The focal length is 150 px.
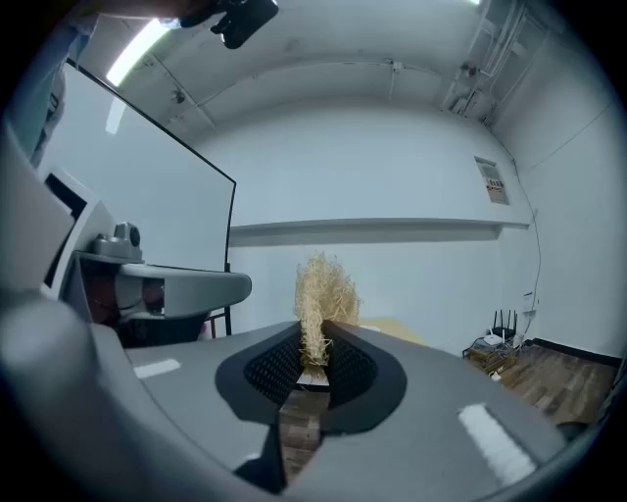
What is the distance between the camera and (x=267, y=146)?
1246mm

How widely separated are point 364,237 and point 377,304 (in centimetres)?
52.2

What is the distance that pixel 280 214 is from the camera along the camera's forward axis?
3.609 feet

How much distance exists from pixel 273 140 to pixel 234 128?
0.736 m

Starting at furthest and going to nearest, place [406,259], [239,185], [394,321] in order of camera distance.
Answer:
[239,185] > [406,259] > [394,321]

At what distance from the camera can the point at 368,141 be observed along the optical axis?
3.613 feet

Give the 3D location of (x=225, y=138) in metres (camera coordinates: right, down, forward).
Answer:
(-1.083, -1.349, 1.392)

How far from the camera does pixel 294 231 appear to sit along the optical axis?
1229 millimetres

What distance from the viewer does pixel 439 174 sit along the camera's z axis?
3.165ft

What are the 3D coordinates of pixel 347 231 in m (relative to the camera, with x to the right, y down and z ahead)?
(0.256, -0.143, 1.159)

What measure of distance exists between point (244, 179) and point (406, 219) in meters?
1.396

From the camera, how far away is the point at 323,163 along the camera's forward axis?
3.677ft

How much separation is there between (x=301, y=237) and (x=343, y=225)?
1.166ft

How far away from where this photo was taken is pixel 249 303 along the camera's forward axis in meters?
1.191

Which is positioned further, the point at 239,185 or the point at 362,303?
the point at 239,185

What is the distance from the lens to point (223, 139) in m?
1.397

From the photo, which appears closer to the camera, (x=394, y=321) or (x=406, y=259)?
(x=394, y=321)
